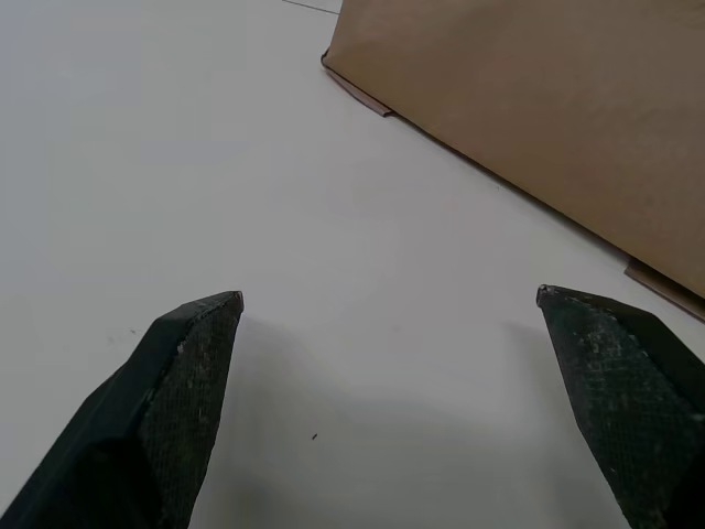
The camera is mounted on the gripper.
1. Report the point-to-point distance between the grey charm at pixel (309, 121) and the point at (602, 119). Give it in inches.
grey charm not found
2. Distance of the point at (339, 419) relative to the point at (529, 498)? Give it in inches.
1.7
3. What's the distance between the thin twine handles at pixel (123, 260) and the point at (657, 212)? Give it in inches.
no thin twine handles visible
